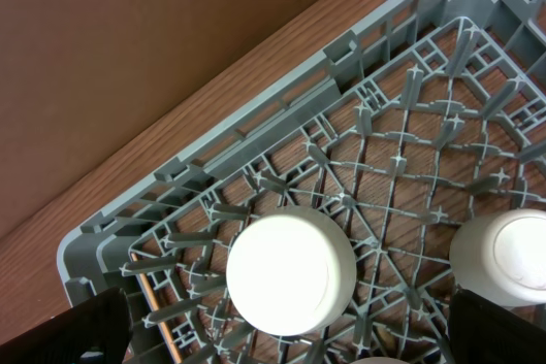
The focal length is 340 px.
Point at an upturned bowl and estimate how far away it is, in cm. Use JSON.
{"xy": [291, 270], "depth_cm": 27.1}
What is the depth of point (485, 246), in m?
0.217
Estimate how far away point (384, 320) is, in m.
0.328
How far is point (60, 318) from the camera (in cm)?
7.3
